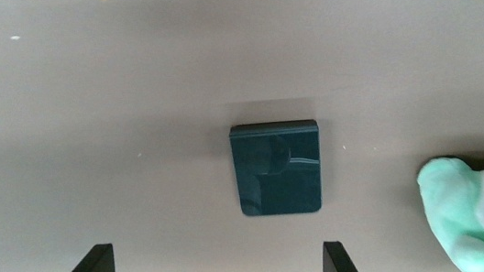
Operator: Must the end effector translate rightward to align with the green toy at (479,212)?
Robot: Yes
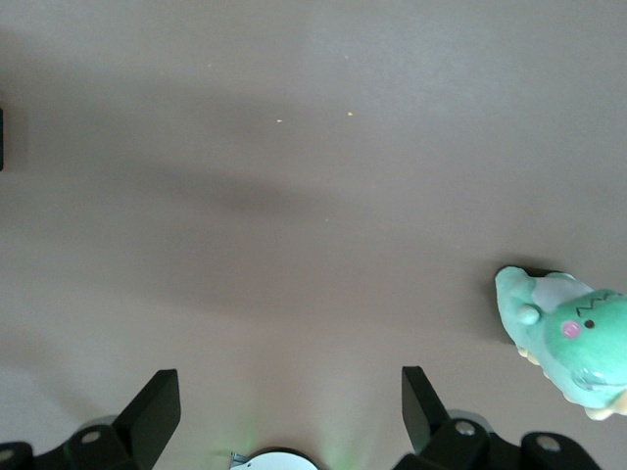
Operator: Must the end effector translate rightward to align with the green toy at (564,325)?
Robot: Yes
